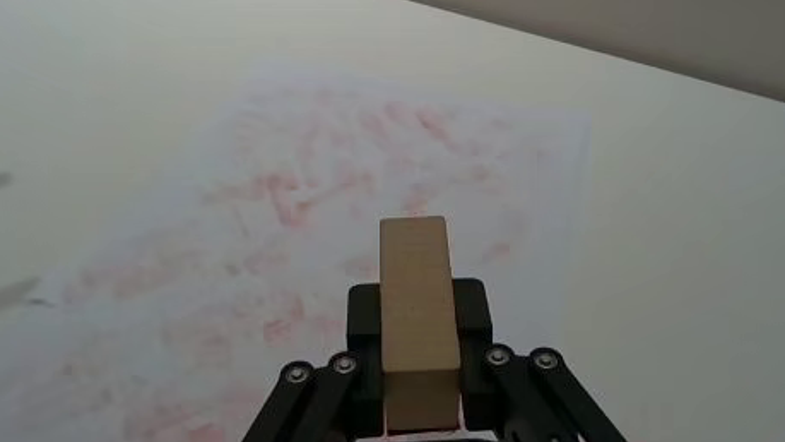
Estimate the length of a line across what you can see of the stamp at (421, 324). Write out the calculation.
Actual span ≈ 1.7 cm
Edges: (379, 326), (456, 323)
Span in the image = √((456 - 379)² + (326 - 323)²) = 77 px
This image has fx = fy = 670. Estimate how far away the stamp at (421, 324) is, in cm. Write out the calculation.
Depth = focal length · actual span / span in the image = 670 · 1.7 / 77 = 14.8 cm
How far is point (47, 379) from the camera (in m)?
0.24
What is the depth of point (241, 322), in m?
0.26
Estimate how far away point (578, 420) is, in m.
0.12
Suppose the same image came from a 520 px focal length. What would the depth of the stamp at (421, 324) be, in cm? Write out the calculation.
Depth = focal length · actual span / span in the image = 520 · 1.7 / 77 = 11.5 cm
